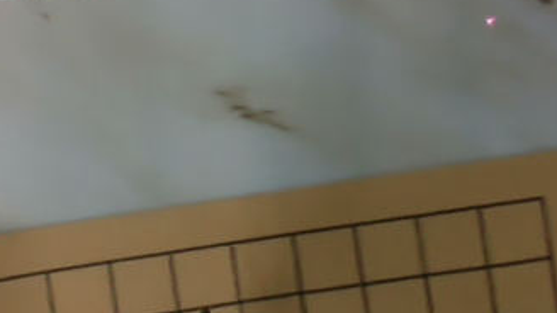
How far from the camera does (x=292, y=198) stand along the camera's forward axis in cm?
29.4

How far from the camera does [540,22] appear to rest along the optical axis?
30.1cm

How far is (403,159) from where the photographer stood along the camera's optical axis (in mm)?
298

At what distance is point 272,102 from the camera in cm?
29.4

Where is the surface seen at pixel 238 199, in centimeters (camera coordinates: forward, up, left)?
(29.3, -1.7, 1.5)

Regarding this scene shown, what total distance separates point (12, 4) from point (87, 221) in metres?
0.09

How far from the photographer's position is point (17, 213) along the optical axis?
287mm

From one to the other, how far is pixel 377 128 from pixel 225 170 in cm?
6.1

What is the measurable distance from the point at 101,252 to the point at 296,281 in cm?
7.5

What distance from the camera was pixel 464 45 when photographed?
0.30m

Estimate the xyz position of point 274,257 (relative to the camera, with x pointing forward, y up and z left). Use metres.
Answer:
(0.294, -0.039, 0.002)

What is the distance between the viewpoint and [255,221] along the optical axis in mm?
293

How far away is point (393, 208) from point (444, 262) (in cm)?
2.8

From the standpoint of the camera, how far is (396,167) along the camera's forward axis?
29.8 centimetres

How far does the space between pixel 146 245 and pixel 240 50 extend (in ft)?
0.27

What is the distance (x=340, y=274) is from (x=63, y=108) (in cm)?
12.3

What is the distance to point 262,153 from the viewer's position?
0.964 feet

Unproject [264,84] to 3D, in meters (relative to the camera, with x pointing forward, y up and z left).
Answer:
(0.294, 0.028, 0.006)
